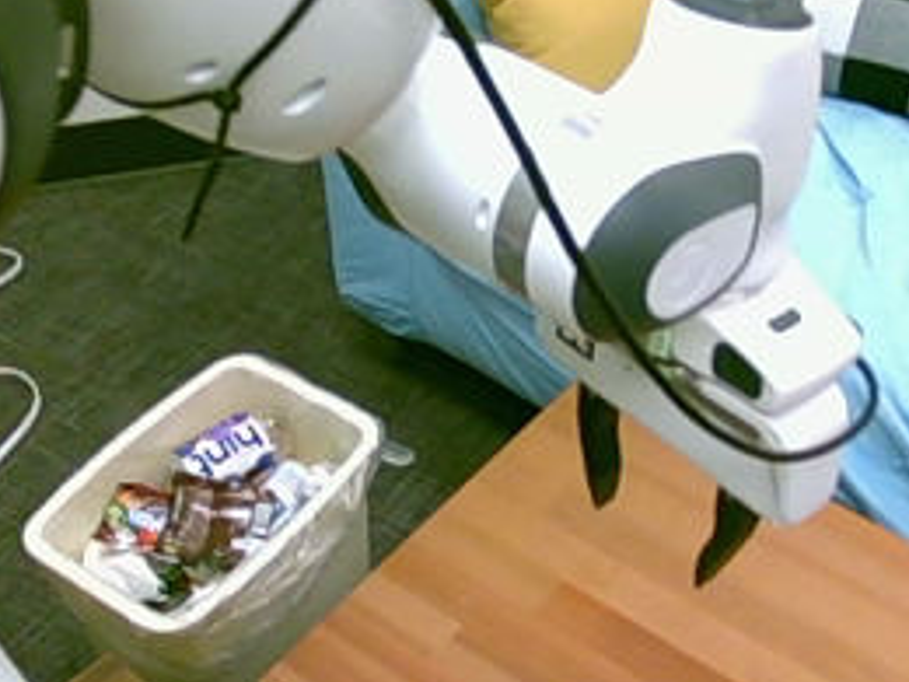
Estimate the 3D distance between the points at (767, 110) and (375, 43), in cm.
26.8
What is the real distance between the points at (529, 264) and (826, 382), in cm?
18.9
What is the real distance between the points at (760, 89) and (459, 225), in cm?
14.2
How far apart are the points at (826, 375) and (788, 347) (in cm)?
2.5
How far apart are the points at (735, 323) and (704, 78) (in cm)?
13.2
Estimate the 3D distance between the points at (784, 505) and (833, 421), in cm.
5.0
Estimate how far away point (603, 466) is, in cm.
83.9
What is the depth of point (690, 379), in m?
0.725
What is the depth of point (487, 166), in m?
0.587
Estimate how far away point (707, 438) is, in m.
0.731
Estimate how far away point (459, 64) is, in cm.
60.9
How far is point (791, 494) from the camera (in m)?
0.693
